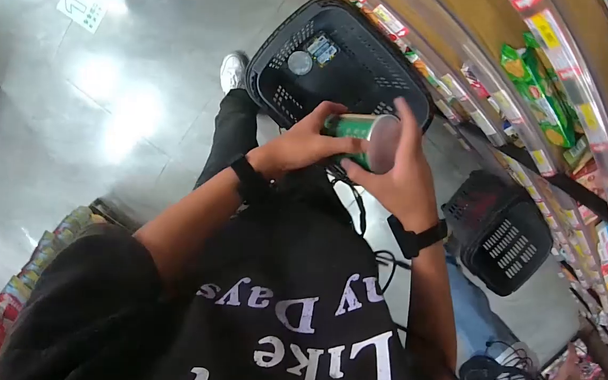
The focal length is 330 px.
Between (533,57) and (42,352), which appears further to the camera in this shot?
(533,57)

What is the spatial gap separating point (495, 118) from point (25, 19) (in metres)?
2.117

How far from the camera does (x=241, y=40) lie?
1.219 m

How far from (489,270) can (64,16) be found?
2406 millimetres

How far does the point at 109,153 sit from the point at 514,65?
1.581 m

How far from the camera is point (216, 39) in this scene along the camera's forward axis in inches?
46.90

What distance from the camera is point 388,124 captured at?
0.453 m

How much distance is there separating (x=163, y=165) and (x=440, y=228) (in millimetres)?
1259

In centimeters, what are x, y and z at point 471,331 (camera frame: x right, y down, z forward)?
(69.0, 57.4, 112.0)

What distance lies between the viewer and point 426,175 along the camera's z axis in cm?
42.9

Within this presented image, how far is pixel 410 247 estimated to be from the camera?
0.425 metres

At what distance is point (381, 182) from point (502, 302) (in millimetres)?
2399

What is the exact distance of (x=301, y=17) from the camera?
32.08 inches

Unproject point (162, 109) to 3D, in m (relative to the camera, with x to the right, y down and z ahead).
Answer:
(-0.609, -0.347, 1.294)

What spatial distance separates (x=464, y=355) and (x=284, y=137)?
1177 millimetres

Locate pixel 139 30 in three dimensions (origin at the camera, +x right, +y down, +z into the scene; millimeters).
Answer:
(-678, -666, 1127)

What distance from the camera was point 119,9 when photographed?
1071mm

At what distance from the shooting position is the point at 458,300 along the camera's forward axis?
1247 millimetres

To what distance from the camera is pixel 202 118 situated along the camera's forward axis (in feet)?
4.274

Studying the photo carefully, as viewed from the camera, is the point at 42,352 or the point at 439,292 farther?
the point at 439,292
